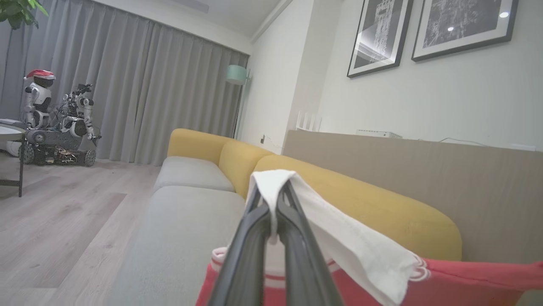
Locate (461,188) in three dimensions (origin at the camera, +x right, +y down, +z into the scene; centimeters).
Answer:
(60.4, 8.4, 64.1)

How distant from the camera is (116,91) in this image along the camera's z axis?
2.845 meters

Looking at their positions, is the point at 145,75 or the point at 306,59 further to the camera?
the point at 145,75

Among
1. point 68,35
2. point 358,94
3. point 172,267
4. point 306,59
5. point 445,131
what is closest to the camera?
point 172,267

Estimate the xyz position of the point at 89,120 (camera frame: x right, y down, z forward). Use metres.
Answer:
(-2.217, -0.514, 2.441)

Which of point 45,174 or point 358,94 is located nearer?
point 358,94

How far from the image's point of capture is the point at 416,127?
1.060m

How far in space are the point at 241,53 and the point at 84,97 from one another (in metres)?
2.290

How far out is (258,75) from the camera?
2786mm

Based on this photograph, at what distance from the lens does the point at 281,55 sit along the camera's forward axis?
7.189 ft

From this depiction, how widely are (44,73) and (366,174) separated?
3560mm

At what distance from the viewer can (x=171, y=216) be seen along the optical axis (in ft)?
2.852

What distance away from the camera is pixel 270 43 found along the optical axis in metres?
2.613

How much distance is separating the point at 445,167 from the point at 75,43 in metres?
4.048

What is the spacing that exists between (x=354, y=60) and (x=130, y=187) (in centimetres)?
234.3

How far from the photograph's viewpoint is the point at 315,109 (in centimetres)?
186.7

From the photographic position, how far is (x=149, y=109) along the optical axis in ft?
9.990
